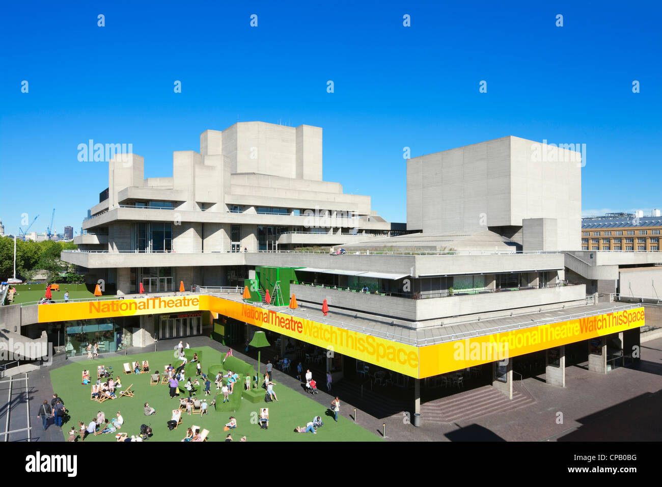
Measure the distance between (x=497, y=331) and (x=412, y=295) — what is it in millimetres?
6529

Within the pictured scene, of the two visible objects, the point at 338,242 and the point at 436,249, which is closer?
the point at 436,249

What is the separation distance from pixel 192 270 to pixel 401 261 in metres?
30.5

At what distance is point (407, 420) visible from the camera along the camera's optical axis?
24.2 meters

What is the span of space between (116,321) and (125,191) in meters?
15.2

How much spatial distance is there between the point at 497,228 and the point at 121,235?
4578 cm

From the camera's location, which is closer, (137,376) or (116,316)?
(137,376)

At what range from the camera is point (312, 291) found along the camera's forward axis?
39312mm

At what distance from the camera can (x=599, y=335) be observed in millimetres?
30562

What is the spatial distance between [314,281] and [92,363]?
21508 millimetres

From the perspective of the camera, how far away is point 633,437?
2214 cm

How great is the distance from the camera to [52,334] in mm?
40156

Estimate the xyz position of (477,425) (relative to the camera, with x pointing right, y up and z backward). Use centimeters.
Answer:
(841, -1046, -2380)

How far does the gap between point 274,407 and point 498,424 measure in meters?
13.5

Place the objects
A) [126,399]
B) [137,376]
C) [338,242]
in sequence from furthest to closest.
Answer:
[338,242]
[137,376]
[126,399]

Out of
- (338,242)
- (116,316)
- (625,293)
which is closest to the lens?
(116,316)

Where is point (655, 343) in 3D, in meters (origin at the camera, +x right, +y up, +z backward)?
(33.18, -10.19, -42.41)

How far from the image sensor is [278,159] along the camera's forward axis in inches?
2603

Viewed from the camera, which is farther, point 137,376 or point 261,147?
point 261,147

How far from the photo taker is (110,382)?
28.5 metres

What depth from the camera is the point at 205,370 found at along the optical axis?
114ft

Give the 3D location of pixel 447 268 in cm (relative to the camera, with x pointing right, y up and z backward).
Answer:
(869, -184, -3080)

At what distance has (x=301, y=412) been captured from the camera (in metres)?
25.5
